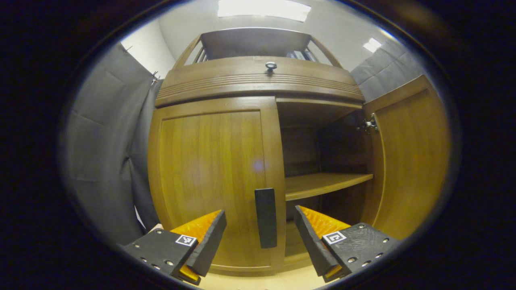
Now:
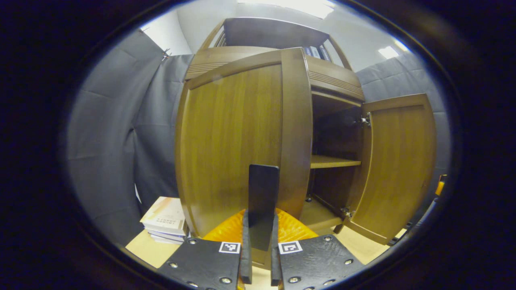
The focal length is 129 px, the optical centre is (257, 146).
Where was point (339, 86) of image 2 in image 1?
[333, 88]
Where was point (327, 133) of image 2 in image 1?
[329, 145]
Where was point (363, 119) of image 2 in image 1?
[368, 123]
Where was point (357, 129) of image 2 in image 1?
[363, 136]
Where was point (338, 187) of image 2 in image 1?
[349, 205]
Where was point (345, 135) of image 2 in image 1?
[350, 145]
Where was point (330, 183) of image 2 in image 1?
[341, 201]
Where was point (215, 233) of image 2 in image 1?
on the gripper
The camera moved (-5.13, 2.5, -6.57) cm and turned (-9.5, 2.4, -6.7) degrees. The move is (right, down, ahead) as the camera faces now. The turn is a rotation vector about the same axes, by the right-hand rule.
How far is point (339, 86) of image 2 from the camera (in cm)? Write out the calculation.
Match in image 1: (333, 88)
Lens distortion: too large to triangulate
Estimated depth ≈ 31.4 cm
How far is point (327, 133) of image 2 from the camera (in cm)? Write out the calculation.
Match in image 1: (329, 145)
Lens distortion: too large to triangulate
Estimated depth ≈ 58.0 cm
